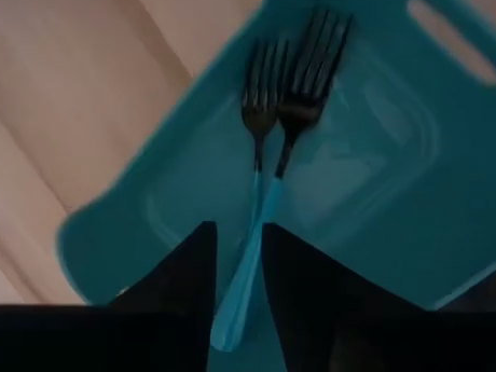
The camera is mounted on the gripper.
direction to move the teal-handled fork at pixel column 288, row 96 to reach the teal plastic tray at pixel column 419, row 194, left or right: right
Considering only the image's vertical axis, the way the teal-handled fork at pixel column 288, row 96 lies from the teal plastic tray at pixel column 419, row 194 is up.
